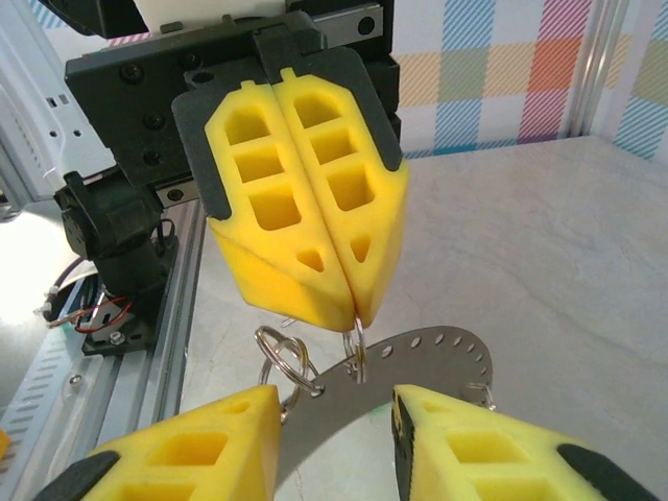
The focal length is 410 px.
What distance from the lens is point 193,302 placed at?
1.495 feet

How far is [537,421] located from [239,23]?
33.0cm

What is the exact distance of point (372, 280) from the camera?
3.61 inches

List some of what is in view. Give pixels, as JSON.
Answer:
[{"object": "keyring", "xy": [361, 361]}]

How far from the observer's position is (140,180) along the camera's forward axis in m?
0.137

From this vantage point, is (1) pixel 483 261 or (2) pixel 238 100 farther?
(1) pixel 483 261

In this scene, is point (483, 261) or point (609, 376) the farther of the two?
point (483, 261)

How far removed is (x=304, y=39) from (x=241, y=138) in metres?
0.034

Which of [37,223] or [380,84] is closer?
[380,84]

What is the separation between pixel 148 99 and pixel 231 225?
0.054 metres

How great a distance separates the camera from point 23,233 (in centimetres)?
60.4

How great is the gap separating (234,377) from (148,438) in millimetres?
312

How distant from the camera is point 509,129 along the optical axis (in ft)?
2.615

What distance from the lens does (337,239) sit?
0.306 ft

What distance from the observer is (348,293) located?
9.1 centimetres

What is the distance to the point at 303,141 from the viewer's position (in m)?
0.101

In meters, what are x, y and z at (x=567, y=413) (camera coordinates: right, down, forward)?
(0.184, 0.125, 0.313)

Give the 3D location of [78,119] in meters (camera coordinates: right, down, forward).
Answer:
(-0.221, -0.117, 0.358)
